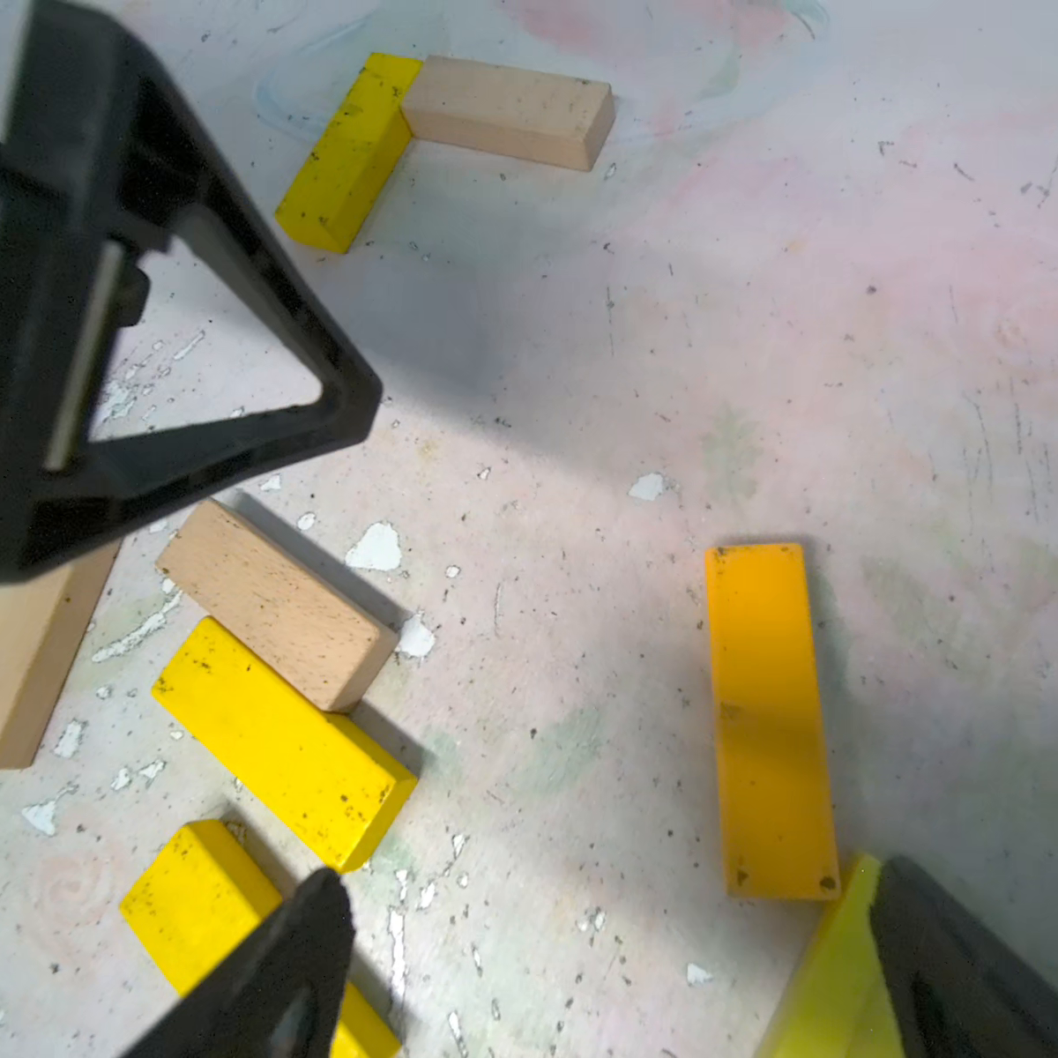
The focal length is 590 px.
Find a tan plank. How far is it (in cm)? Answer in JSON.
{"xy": [309, 633], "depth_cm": 19.7}
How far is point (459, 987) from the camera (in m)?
0.17
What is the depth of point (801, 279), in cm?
22.3
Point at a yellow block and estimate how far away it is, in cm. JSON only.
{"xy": [774, 773], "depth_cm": 16.2}
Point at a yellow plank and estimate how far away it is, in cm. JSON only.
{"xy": [316, 769], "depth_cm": 18.2}
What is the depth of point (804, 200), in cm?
23.3
